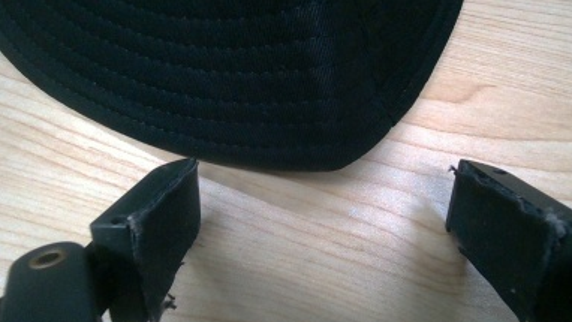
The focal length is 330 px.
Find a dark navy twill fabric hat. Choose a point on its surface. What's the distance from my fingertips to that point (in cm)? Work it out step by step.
Where the fingertips would meet: pixel (317, 183), depth ≈ 11.2 cm
Dark navy twill fabric hat: pixel (264, 77), depth ≈ 9.4 cm
Ahead = object depth - fingertip depth = 9.4 - 11.2 = -1.8 cm
Right of the fingertips ≈ -1.7 cm
Down from the fingertips ≈ -3.2 cm
Straight-line distance = √(ahead² + right² + down²) = √((-1.8)² + (-1.7)² + (-3.2)²) = 4.0 cm
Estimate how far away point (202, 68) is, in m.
0.102
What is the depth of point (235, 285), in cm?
9.5
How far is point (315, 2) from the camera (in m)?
0.082
